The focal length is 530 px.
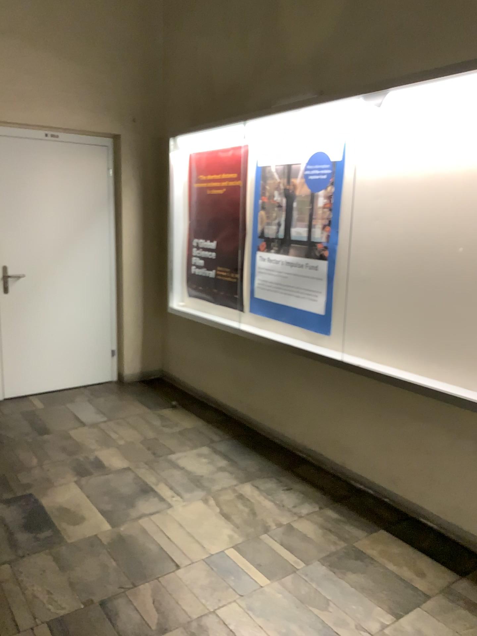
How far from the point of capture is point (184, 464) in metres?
3.36

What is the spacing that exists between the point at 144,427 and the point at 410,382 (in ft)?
6.72

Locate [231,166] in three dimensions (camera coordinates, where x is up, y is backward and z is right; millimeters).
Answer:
(1045, -3859, -47)

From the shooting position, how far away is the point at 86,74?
4.33 m

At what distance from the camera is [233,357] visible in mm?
4078

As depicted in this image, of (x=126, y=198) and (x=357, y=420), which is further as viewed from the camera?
(x=126, y=198)

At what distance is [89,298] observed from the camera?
4.77m

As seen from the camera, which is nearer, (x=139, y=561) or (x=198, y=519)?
(x=139, y=561)

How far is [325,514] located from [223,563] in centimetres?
68

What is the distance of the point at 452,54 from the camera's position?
96.6 inches

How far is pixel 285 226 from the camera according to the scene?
3406mm

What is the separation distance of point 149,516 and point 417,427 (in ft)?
4.79

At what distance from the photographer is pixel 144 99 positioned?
15.2ft

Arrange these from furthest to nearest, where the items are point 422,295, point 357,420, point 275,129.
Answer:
point 275,129 → point 357,420 → point 422,295

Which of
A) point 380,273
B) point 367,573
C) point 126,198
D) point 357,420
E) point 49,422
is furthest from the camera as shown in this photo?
point 126,198

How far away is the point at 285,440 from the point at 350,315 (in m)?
1.07

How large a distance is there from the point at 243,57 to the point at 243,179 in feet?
2.73

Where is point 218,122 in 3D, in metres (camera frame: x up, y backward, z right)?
(1.42, -4.02, -0.14)

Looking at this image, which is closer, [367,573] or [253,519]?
[367,573]

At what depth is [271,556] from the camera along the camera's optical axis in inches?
97.4

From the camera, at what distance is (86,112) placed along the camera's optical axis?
4.39m

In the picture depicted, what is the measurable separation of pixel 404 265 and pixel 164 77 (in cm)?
300

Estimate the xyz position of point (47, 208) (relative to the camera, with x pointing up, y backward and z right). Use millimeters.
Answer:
(846, -4414, -1573)
